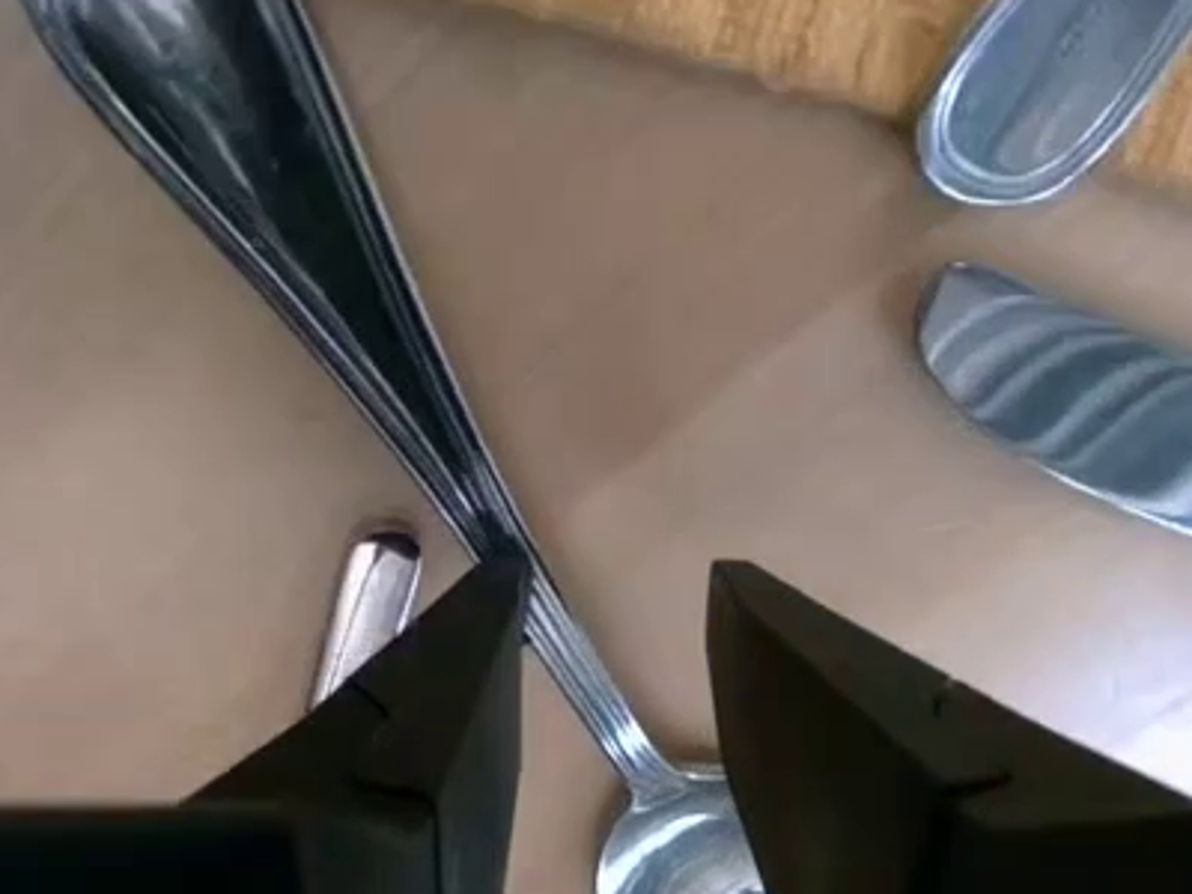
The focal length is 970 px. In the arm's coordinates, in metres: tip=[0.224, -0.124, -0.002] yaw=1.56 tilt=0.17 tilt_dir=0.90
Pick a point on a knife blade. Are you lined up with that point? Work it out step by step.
Knife blade: pixel (1175, 436)
Going straight down, the gripper lands at: (586, 566)
Offset right in the image ≈ 0.069 m
Offset up in the image ≈ 0.017 m
Image right, in the arm's axes = (cos(yaw), sin(yaw)) = (cos(1.56), sin(1.56)) = (0.011, 1.000)
Image up, in the arm's axes = (-sin(yaw), cos(yaw)) = (-1.000, 0.011)
Move = offset right · image right + offset up · image up = 0.069 · (0.011, 1.000) + 0.017 · (-1.000, 0.011) = (-0.016, 0.069) m
Goal = tip + move = (0.224, -0.124) + (-0.016, 0.069) = (0.208, -0.055) m
Distance to move = √((-0.016)² + 0.069²) = 0.071 m
Lined up (within 0.02 m)? 0.071 ≥ 0.02, so no
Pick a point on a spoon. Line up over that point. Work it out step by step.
Spoon: pixel (263, 183)
Going straight down, the gripper lands at: (586, 566)
Offset right in the image ≈ -0.034 m
Offset up in the image ≈ 0.048 m
Image right, in the arm's axes = (cos(yaw), sin(yaw)) = (cos(1.56), sin(1.56)) = (0.011, 1.000)
Image up, in the arm's axes = (-sin(yaw), cos(yaw)) = (-1.000, 0.011)
Move = offset right · image right + offset up · image up = -0.034 · (0.011, 1.000) + 0.048 · (-1.000, 0.011) = (-0.048, -0.033) m
Goal = tip + move = (0.224, -0.124) + (-0.048, -0.033) = (0.176, -0.157) m
Distance to move = √((-0.048)² + (-0.033)²) = 0.058 m
Lined up to begin with (within 0.02 m)? 0.058 ≥ 0.02, so no
